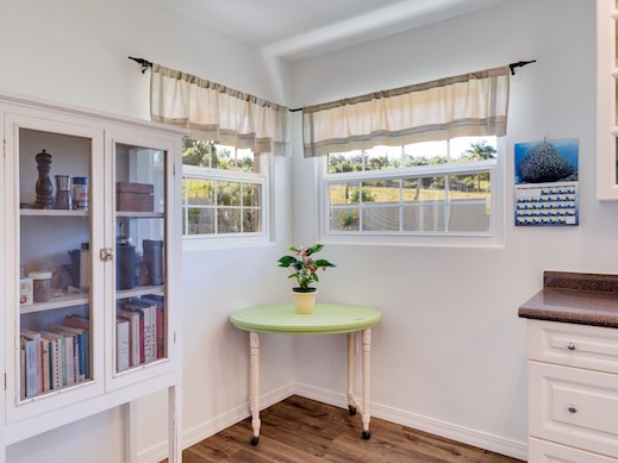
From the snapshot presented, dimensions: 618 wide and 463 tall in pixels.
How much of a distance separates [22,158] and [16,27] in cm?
70

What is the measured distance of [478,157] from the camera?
2.66 metres

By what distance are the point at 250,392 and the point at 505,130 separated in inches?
82.3

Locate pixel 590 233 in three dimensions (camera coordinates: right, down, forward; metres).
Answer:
(1.35, 0.01, 2.29)

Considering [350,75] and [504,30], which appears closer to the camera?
[504,30]

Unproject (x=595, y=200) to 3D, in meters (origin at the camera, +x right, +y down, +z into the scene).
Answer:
(1.36, -0.15, 2.27)

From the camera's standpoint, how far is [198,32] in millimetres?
2641

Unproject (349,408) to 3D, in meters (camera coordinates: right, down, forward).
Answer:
(0.26, 1.16, 3.02)

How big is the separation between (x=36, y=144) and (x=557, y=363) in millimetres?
2051

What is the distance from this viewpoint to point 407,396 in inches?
113

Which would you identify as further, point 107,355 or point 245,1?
point 245,1

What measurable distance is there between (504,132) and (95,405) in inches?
91.1

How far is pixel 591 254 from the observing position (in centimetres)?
229

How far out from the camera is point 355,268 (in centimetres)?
307

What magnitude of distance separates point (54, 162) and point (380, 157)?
6.50ft

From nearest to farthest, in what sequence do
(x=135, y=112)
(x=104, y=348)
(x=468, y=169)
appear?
(x=104, y=348) < (x=135, y=112) < (x=468, y=169)

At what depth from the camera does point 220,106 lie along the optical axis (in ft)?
8.76

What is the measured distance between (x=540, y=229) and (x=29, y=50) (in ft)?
8.31

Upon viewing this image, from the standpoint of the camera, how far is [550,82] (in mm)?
2385

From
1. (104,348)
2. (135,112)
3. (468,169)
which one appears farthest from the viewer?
(468,169)

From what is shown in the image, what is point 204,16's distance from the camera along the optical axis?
101 inches

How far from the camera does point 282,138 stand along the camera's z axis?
3161mm
